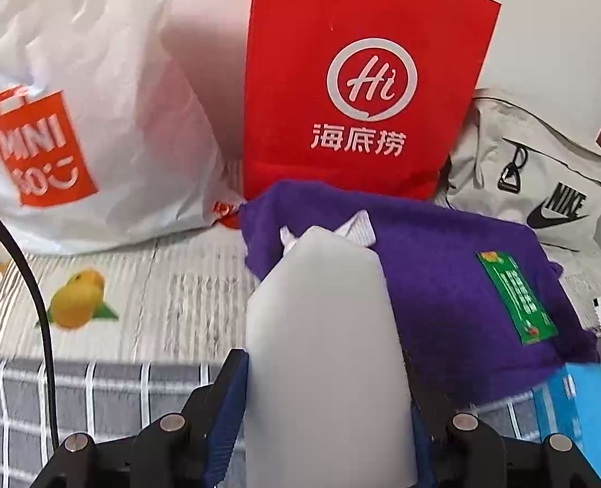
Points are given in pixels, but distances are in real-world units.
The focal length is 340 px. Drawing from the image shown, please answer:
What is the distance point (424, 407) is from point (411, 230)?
0.30 m

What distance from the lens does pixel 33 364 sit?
18.3 centimetres

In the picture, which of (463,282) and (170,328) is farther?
(463,282)

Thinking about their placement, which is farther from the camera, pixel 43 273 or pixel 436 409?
pixel 43 273

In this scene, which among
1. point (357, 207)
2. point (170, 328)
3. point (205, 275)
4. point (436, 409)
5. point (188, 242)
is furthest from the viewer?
point (357, 207)

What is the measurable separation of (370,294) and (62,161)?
0.737 ft

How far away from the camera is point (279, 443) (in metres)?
0.08

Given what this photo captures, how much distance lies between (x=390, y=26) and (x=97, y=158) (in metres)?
0.25

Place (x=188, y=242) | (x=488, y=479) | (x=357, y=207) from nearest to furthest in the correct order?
1. (x=488, y=479)
2. (x=188, y=242)
3. (x=357, y=207)

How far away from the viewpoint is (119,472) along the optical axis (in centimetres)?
5.8

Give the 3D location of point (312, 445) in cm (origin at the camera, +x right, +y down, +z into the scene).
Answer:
(0.2, 5.1, 7.4)

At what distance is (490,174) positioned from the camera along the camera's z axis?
36.5 centimetres

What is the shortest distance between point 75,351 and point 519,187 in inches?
19.59

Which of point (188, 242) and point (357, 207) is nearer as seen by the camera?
point (188, 242)

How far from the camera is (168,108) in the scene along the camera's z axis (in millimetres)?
230

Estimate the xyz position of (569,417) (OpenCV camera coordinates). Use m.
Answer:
(0.218, 0.136, 0.181)

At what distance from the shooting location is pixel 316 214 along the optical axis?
34.3 cm

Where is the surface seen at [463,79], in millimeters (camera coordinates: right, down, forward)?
(157, -167, 278)

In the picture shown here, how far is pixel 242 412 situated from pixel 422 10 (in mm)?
315

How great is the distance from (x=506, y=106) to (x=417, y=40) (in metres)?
0.17

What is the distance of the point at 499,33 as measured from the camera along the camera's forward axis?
35.3 cm

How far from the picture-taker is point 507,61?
0.38 meters

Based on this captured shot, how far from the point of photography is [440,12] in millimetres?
228
